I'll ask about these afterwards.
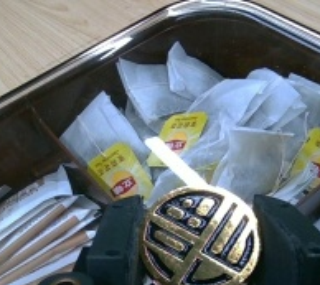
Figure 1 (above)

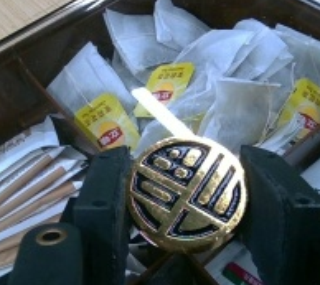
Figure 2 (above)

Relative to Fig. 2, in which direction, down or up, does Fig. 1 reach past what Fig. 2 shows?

up

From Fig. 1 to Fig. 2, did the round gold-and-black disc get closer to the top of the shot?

yes

